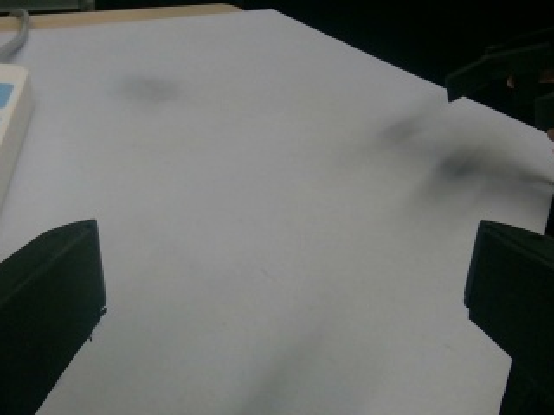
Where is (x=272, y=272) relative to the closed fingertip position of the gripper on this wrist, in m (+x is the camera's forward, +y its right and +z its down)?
(0.111, -0.004, 0.031)

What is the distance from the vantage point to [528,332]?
0.240 ft

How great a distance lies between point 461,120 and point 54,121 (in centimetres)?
45.4

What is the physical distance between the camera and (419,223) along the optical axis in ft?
0.984

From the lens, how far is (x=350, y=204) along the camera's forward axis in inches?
11.61

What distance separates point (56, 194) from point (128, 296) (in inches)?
3.50

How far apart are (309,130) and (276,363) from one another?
9.37 inches

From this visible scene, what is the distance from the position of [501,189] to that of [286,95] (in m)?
0.233

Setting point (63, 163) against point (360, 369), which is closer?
point (360, 369)

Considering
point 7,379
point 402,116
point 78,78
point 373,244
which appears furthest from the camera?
point 402,116

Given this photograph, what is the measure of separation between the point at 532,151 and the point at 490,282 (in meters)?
0.472

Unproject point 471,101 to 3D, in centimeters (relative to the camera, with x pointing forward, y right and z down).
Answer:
(54.6, 27.2, -14.9)

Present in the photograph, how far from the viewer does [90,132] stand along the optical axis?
0.276 meters

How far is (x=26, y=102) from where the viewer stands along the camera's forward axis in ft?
0.827

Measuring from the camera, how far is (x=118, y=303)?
18.2 cm

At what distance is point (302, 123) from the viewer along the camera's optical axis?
37.3 cm

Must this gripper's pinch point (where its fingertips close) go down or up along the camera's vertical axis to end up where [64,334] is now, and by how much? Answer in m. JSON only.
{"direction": "down", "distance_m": 0.017}

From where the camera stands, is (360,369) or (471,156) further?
(471,156)

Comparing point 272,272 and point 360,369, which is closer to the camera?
point 360,369

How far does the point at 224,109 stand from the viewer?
0.353 metres

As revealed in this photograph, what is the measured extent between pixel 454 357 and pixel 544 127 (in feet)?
0.539

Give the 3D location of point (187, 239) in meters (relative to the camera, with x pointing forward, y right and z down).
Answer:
(0.225, -0.054, 0.019)

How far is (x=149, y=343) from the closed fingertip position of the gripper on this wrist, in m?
0.101

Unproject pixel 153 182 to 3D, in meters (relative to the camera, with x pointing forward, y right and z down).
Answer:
(0.254, -0.086, -0.017)

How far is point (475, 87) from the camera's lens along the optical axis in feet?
1.134

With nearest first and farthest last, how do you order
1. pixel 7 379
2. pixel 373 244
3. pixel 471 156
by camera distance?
pixel 7 379
pixel 373 244
pixel 471 156

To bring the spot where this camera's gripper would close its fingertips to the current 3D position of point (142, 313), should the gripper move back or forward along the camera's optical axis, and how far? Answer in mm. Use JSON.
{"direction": "forward", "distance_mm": 68}
